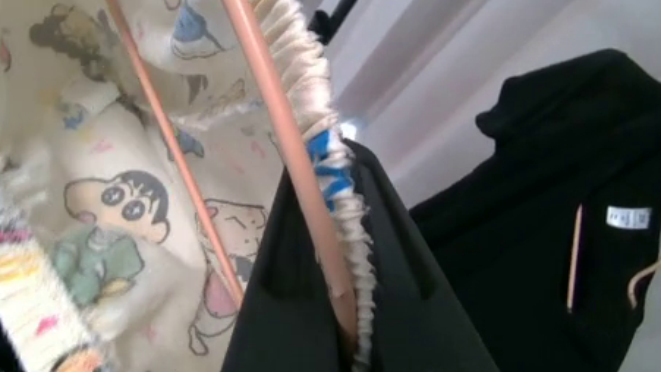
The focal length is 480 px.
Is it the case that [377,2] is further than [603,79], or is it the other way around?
[377,2]

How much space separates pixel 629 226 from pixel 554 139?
6.71 inches

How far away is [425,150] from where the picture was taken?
47.64 inches

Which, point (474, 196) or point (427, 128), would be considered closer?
point (474, 196)

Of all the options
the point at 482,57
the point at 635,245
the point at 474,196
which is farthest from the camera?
the point at 482,57

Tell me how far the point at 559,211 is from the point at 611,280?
0.101 metres

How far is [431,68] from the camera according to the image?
1139 mm

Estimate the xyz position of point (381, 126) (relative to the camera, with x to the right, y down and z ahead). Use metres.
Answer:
(0.140, -0.168, 1.340)

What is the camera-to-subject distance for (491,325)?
0.538 meters

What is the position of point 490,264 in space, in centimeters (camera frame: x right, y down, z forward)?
(18.5, 9.1, 57.6)

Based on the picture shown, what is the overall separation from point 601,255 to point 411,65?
2.727ft

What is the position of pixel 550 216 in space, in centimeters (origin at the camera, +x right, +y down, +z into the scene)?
(23.4, 3.2, 52.9)

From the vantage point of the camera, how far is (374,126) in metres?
1.369

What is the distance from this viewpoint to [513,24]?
3.087 ft

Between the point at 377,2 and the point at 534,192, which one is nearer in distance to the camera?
the point at 534,192

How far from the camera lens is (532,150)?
61.2 cm

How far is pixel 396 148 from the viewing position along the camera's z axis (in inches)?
51.53

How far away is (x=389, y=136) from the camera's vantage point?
4.366 feet

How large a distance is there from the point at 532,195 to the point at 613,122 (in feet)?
0.373

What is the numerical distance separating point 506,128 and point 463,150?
42.9 centimetres

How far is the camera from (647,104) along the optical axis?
488 millimetres

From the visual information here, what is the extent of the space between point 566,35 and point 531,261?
0.521 meters

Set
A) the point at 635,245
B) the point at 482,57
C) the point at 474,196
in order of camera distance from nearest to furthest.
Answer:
the point at 635,245, the point at 474,196, the point at 482,57
